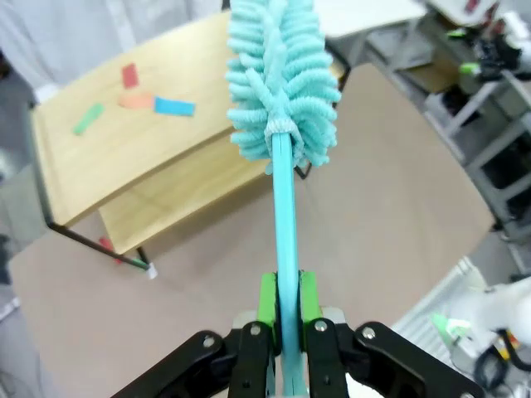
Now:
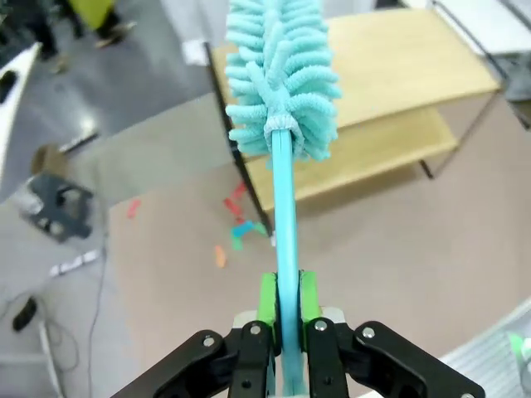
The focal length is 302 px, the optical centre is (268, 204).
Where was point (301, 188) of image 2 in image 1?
[151, 225]
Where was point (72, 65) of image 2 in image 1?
out of view
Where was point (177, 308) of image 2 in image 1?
[82, 351]
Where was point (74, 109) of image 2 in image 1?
out of view
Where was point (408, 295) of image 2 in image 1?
hidden
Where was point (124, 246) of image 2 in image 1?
[25, 299]
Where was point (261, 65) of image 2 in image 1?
moved
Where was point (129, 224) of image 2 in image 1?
[25, 276]
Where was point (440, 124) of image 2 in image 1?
hidden
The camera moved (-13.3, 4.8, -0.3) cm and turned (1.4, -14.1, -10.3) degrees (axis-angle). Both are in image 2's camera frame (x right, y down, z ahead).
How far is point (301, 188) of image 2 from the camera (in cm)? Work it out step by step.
In image 1: (151, 225)
Lens distortion: too large to triangulate
Depth by eye ≈ 50.5 cm
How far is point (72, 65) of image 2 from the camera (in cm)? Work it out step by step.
In image 1: out of view, so can't triangulate
Depth by eye ≈ 244.3 cm
